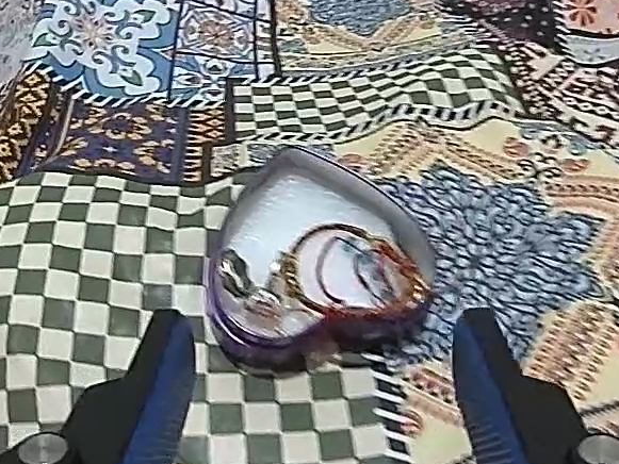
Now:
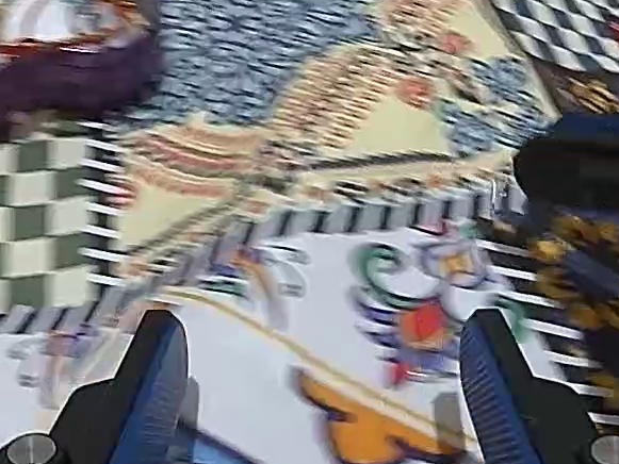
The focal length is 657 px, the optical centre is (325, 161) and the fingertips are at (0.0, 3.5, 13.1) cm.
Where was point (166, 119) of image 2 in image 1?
[435, 355]
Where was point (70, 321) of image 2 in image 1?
out of view
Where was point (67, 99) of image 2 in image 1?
[357, 342]
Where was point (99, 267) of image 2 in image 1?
out of view
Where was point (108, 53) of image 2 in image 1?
[399, 314]
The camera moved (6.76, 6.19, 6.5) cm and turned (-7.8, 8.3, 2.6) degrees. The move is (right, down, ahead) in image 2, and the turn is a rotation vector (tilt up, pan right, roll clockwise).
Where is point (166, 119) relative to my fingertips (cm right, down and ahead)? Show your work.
Same point in image 1: (435, 355)
Lens distortion: small
Without the rotation = (435, 355) rotated by (7.8, -8.3, -2.6) degrees = (343, 256)
Disparity in x = 343 - 166 = 177 px
Pixels from centre = 343 - 325 = 18 px
Depth = (focal length × move right - pixels from centre × move ahead) / disparity = (657 × 6.76 - 18 × 6.5) / 177 = (4441.32 - 117) / 177 = 4324.32 / 177 = 24.4 cm
Right of the camera = (x - centre x) × depth / focal length = (166 - 325) × 24.4 / 657 = -5.9 cm
Down from the camera = (y - centre y) × depth / focal length = (119 - 161) × 24.4 / 657 = -1.6 cm
From the fingertips = (right, down, depth) - fingertips = (-5.9, -1.6, 24.4) - (0.0, 3.5, 13.1) = (-5.9, -5.1, 11.3) cm
Would closing now pinch that exact spot? no
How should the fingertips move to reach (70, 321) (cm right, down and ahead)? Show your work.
Same point in image 1: out of view, so can't triangulate
Depth ≈ 17.0 cm
Right of the camera ≈ -7.1 cm
Down from the camera ≈ 4.5 cm
From the fingertips = (right, down, depth) - fingertips = (-7.1, 4.5, 17.0) - (0.0, 3.5, 13.1) = (-7.1, 1.0, 3.9) cm
Would closing now pinch that exact spot? no
